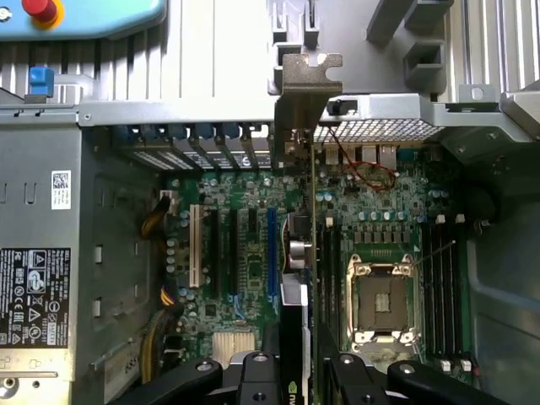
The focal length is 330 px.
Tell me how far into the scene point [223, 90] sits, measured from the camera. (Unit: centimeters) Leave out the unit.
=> 39.1
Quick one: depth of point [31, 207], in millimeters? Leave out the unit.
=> 217
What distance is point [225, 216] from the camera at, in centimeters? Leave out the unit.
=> 36.2
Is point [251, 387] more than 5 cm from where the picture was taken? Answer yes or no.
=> Yes.
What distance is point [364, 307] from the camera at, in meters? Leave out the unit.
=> 0.349
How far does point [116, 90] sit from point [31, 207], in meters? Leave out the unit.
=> 0.225
